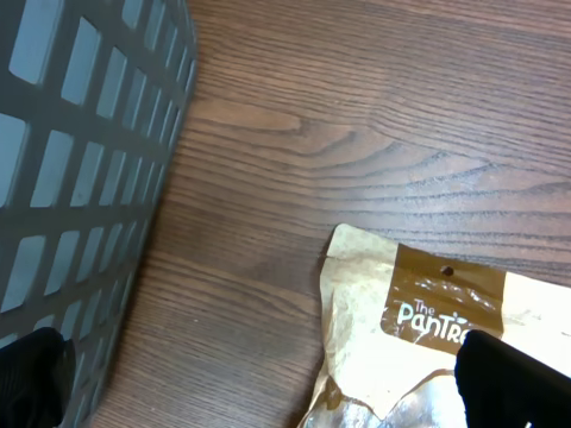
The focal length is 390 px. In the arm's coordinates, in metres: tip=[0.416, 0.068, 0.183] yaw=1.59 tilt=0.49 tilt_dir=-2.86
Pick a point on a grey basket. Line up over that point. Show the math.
Grey basket: pixel (32, 89)
Going straight down, the gripper lands at: (286, 266)
Error right in the image ≈ -0.065 m
Error up in the image ≈ 0.070 m
Image right, in the arm's axes = (cos(yaw), sin(yaw)) = (cos(1.59), sin(1.59)) = (-0.019, 1.000)
Image up, in the arm's axes = (-sin(yaw), cos(yaw)) = (-1.000, -0.019)
Move = error right × image right + error up × image up = -0.065 × (-0.019, 1.000) + 0.070 × (-1.000, -0.019) = (-0.069, -0.066) m
New position = tip + move = (0.416, 0.068) + (-0.069, -0.066) = (0.347, 0.002) m
Distance to move = √((-0.069)² + (-0.066)²) = 0.095 m
Lined up to begin with (within 0.02 m)? 0.095 ≥ 0.02, so no
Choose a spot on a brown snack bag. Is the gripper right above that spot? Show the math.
Brown snack bag: pixel (408, 297)
Going straight down, the gripper lands at: (286, 266)
Error right in the image ≈ 0.078 m
Error up in the image ≈ -0.014 m
Image right, in the arm's axes = (cos(yaw), sin(yaw)) = (cos(1.59), sin(1.59)) = (-0.019, 1.000)
Image up, in the arm's axes = (-sin(yaw), cos(yaw)) = (-1.000, -0.019)
Move = error right × image right + error up × image up = 0.078 × (-0.019, 1.000) + (-0.014) × (-1.000, -0.019) = (0.013, 0.078) m
New position = tip + move = (0.416, 0.068) + (0.013, 0.078) = (0.429, 0.146) m
Distance to move = √(0.013² + 0.078²) = 0.079 m
Lined up (within 0.02 m)? 0.079 ≥ 0.02, so no
